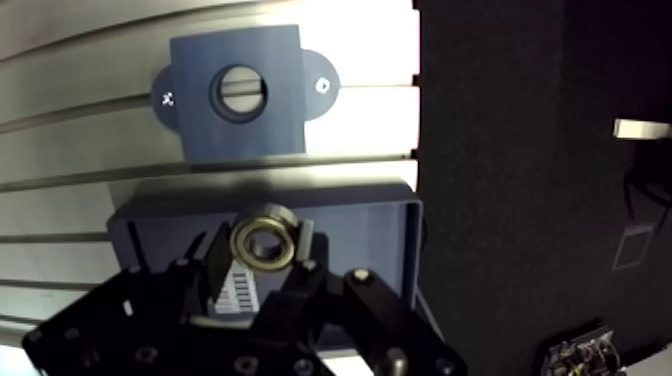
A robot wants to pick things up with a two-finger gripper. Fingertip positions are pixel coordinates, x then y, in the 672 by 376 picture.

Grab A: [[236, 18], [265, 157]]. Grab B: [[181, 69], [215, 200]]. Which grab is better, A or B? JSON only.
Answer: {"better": "A", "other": "finger_hits_object"}

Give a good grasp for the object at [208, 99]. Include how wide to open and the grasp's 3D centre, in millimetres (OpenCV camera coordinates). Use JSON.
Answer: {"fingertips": [[240, 159], [242, 18]], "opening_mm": 89, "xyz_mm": [-55, -65, 221]}

